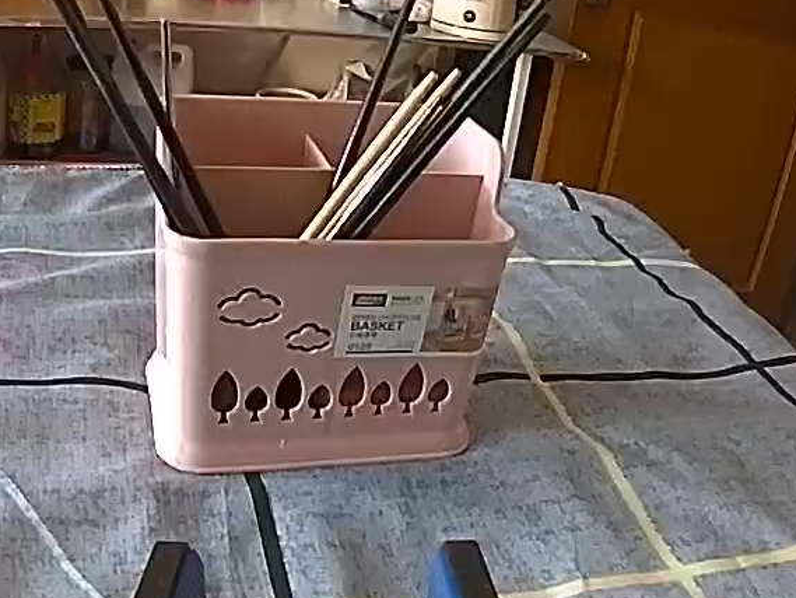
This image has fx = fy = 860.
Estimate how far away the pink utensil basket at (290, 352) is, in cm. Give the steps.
Real span ≈ 14.4 cm
Opposite edges: (155, 279), (494, 303)
Span in the image = √((494 - 155)² + (303 - 279)²) = 340 px
Depth = focal length × real span / span in the image = 860 × 14.4 / 340 = 36.4 cm
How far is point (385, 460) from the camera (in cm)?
39.3
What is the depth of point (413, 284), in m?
0.352
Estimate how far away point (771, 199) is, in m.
1.769
